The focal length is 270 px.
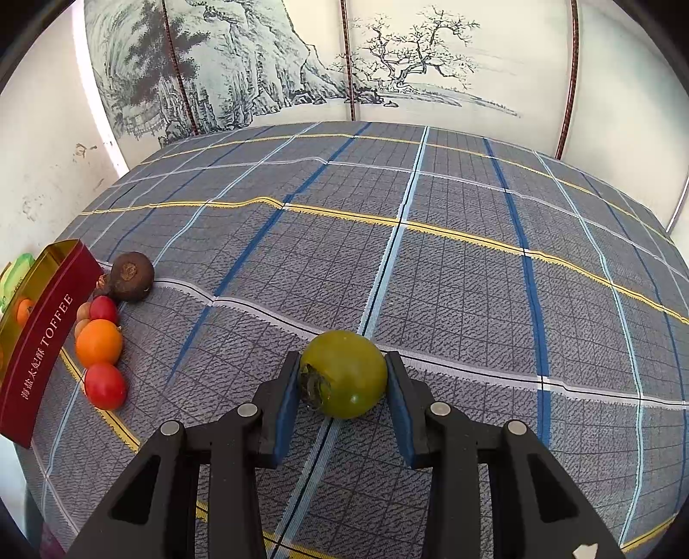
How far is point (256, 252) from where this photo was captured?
0.626ft

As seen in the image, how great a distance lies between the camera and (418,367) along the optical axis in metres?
0.125

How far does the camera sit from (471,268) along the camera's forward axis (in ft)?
0.543

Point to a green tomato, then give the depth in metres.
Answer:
[345, 373], 0.094 metres

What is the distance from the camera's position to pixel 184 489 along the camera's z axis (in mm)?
46

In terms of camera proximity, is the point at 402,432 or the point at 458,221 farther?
the point at 458,221

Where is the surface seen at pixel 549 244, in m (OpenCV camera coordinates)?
(0.181, -0.042, 0.178)

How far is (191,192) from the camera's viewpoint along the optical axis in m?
0.287

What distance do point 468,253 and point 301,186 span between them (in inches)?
6.80

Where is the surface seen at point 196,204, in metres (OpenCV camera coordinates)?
(-0.168, -0.101, 0.260)

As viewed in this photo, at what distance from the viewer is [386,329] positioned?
0.141m

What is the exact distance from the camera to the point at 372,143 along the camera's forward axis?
0.329 meters

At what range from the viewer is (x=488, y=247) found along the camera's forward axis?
0.178 meters

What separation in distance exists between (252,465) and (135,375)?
0.131 m

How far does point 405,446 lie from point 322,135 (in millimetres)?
425

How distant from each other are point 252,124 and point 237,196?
496 mm

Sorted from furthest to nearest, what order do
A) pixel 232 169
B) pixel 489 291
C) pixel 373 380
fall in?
pixel 232 169, pixel 489 291, pixel 373 380

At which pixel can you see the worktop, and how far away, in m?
(431, 267), 0.169 m

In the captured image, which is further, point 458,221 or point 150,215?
point 150,215
